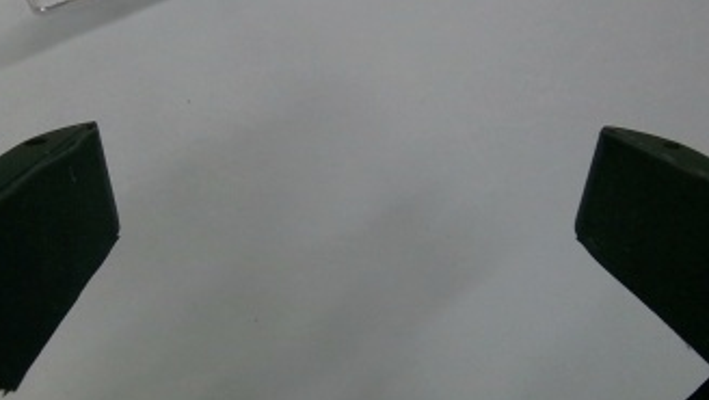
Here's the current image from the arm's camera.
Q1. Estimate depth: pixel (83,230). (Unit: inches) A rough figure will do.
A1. 3 inches

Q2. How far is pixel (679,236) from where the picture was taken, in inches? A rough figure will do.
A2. 3 inches

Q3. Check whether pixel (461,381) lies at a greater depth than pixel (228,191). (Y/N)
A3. N

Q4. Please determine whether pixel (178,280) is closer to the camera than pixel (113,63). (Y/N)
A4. Y

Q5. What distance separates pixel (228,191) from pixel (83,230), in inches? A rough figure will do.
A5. 4 inches

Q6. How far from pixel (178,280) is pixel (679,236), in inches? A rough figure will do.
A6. 6 inches

